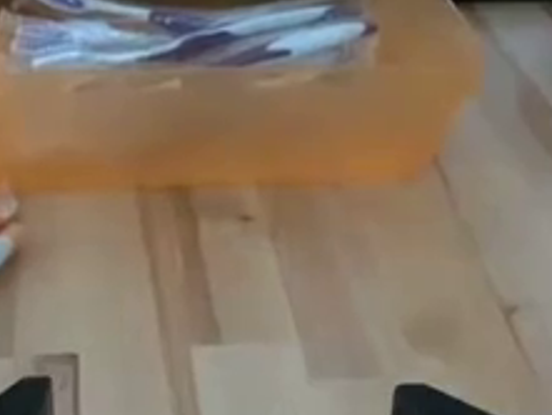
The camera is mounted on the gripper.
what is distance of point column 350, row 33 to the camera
Roughly 45.9 centimeters.
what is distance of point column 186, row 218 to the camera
Roughly 37.1 centimeters.
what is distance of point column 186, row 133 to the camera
Roughly 36.9 centimeters.
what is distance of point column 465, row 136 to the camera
Roughly 44.9 centimeters.
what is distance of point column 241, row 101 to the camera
Roughly 36.4 centimeters.
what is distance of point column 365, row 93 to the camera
Roughly 37.4 centimeters.
